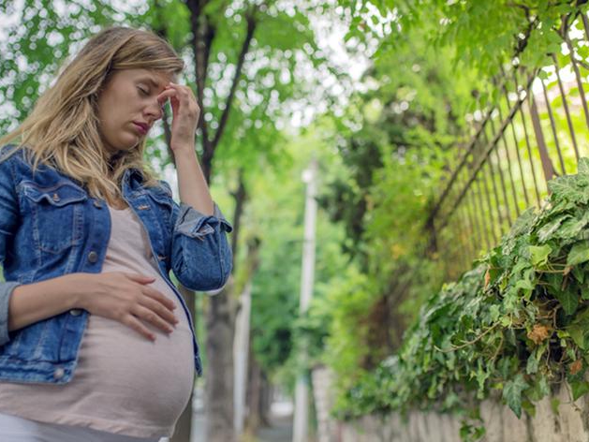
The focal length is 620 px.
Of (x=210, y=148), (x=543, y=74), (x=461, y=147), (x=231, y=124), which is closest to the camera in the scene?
(x=543, y=74)

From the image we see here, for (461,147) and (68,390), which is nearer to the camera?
(68,390)

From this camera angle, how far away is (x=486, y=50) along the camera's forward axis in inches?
112

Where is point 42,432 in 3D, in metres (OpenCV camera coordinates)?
(-0.55, 0.46, 1.35)

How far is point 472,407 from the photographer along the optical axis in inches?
139

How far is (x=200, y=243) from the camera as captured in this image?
1.71 metres

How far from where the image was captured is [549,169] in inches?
115

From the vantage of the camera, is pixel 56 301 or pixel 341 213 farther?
pixel 341 213

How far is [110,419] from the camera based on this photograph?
1367 millimetres

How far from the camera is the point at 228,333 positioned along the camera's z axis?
40.3 ft

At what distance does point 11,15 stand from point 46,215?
546 centimetres

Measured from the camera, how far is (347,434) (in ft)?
36.6

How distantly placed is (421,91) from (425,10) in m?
4.36

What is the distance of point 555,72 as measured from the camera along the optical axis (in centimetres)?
268

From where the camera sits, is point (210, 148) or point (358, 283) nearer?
point (210, 148)

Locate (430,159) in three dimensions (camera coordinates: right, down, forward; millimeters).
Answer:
(1395, -631, 6397)

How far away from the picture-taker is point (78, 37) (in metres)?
6.28

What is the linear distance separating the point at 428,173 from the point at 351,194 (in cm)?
335

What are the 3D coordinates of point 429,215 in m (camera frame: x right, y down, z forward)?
(1.26, -0.05, 5.80)

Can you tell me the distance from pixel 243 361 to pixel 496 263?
22034 mm

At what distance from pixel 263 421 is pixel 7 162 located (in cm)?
2979

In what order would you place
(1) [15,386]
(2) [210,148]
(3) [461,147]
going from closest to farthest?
(1) [15,386] → (3) [461,147] → (2) [210,148]

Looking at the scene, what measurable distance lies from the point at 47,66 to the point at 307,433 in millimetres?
18250
